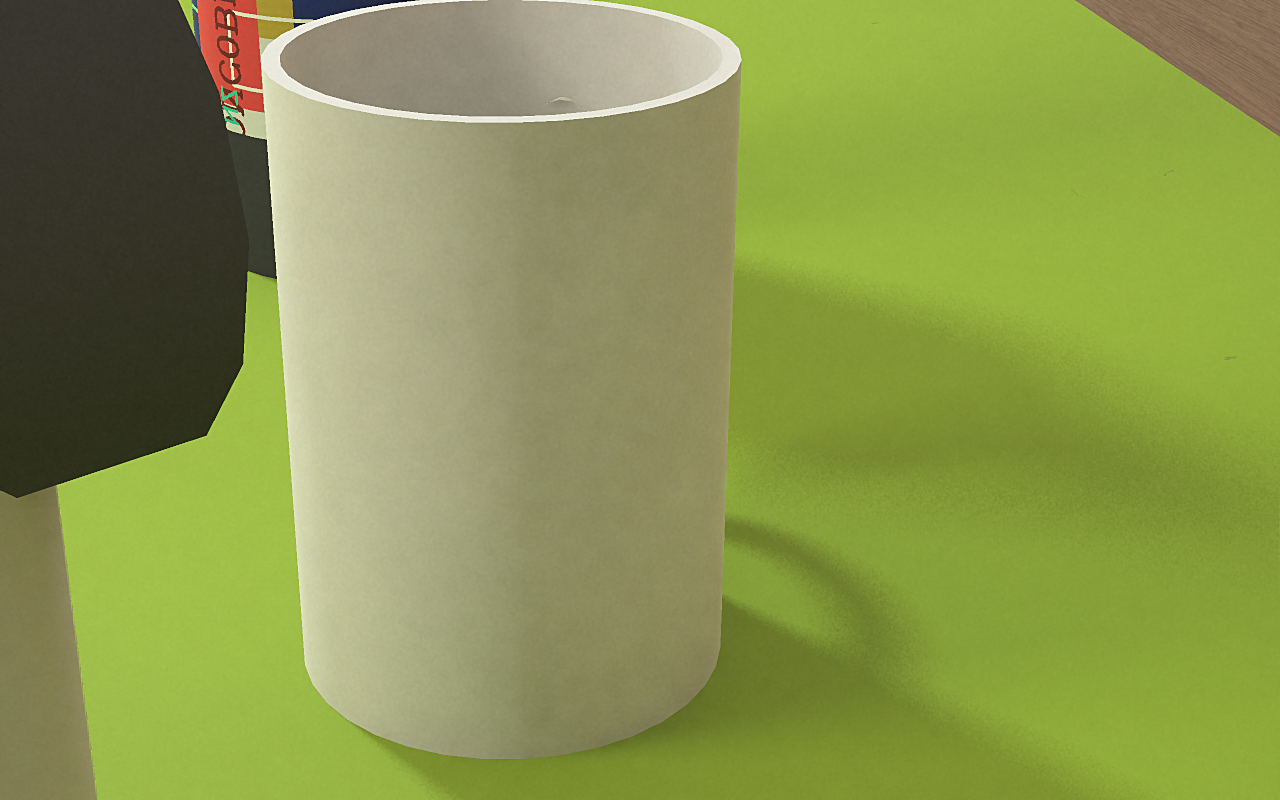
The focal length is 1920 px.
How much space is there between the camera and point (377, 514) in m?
0.316

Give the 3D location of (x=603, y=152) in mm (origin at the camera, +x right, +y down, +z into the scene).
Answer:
(-5, -37, 288)

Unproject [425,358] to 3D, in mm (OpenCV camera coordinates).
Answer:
(-33, -6, 299)

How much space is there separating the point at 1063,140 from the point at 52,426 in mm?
530

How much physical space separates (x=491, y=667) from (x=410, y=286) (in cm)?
6.9

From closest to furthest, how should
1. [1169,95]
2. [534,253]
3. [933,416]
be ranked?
[534,253]
[933,416]
[1169,95]

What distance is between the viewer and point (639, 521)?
1.046 feet

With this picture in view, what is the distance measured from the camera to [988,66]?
73.8cm

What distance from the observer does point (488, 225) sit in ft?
0.947

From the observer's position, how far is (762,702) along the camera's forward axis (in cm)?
34.7

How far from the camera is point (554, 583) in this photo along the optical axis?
316 millimetres

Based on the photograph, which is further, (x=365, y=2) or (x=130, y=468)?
(x=365, y=2)

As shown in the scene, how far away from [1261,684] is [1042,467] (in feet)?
0.295

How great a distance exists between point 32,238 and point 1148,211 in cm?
47.9

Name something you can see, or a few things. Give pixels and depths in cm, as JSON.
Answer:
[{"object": "mug", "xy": [506, 363], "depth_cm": 29.8}]

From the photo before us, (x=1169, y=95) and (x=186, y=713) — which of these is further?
(x=1169, y=95)

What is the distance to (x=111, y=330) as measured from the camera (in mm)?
168

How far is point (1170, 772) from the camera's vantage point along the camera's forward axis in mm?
329
